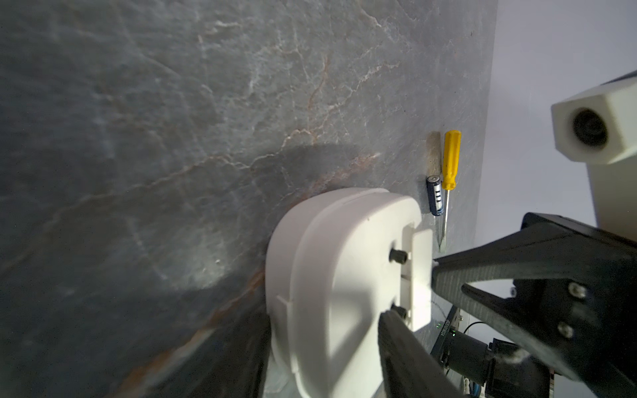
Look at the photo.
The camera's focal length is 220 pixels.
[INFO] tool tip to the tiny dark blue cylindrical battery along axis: 15.8 cm
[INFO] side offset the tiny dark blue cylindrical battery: 12.2 cm right
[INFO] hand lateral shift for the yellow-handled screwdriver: 15.1 cm right
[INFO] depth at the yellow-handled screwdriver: 25.8 cm
